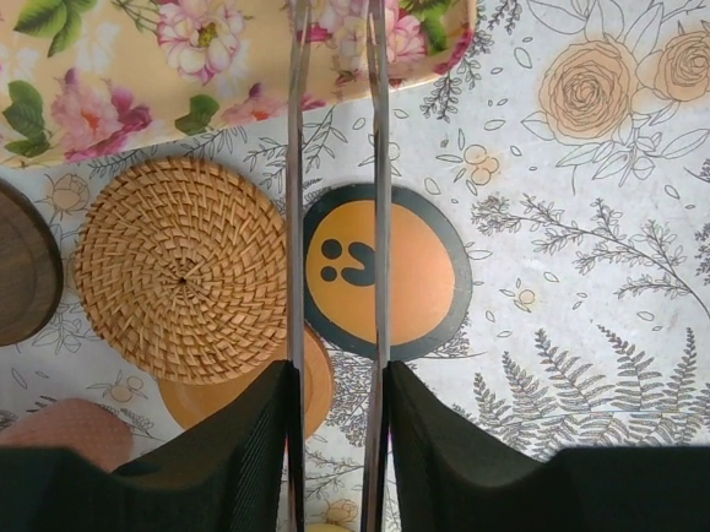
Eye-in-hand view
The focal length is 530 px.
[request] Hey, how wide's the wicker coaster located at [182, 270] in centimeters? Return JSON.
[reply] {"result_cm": 10.0}
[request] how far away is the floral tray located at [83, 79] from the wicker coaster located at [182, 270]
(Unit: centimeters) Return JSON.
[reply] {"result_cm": 9.0}
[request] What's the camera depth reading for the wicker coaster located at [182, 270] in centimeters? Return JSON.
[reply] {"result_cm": 24.3}
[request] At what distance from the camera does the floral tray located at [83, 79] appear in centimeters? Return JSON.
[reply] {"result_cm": 22.1}
